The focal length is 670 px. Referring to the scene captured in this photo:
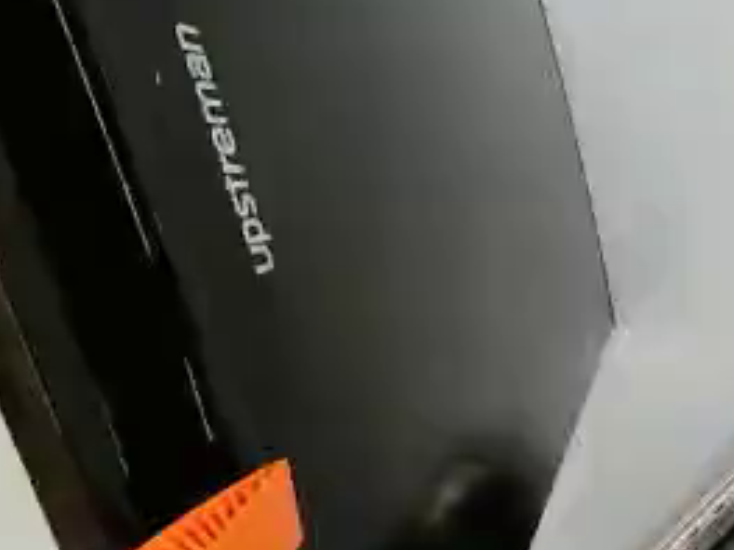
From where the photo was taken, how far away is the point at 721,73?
2.549 feet

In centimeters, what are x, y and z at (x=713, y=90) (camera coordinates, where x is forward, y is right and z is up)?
(78.4, 42.7, 23.7)

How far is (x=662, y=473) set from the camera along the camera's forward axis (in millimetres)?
871

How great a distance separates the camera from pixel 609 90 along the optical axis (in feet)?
2.756

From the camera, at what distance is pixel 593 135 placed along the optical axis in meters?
0.856

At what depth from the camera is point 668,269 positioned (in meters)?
0.834

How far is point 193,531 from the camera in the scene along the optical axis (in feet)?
0.522

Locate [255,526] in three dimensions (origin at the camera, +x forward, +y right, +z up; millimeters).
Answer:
(166, -25, -59)

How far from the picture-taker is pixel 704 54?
78.3cm

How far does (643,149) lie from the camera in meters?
0.829

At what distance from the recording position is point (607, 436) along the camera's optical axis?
90.1 centimetres
